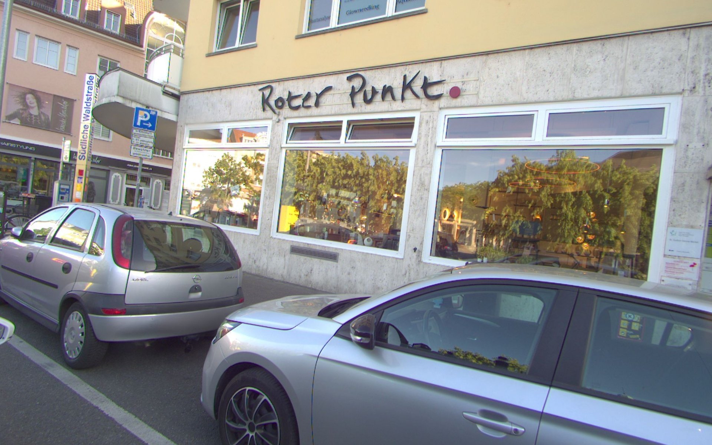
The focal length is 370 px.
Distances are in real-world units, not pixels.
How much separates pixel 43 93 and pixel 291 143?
22.4 metres

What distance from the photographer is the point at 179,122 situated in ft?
33.5

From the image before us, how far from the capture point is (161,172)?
25.6 meters

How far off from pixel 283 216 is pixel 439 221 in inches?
146

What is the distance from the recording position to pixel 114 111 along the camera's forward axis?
32.6 feet

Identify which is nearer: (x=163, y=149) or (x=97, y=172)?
(x=163, y=149)

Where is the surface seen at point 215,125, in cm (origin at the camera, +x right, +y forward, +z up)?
(-367, 947, 267)

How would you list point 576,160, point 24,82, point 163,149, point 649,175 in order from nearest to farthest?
1. point 576,160
2. point 649,175
3. point 163,149
4. point 24,82

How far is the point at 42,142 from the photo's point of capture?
2169cm

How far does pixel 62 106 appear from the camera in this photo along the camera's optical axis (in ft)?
72.5

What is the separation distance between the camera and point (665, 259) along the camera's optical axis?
15.6ft

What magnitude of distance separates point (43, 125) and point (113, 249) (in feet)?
83.5

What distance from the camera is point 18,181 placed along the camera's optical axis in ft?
83.7

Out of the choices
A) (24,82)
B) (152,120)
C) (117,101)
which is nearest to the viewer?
(152,120)

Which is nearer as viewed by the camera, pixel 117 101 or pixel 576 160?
pixel 576 160

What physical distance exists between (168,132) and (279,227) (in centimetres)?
632

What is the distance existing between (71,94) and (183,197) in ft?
62.6

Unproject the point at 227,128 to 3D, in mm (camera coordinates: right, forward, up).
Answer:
(-3272, 9230, 2514)

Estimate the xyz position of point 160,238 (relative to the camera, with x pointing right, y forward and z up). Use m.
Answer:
(-1.89, 3.50, -0.06)

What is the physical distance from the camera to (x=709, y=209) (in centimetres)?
454

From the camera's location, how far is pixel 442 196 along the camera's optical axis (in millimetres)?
6681

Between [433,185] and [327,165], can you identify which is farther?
[327,165]

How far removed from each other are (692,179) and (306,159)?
1195cm
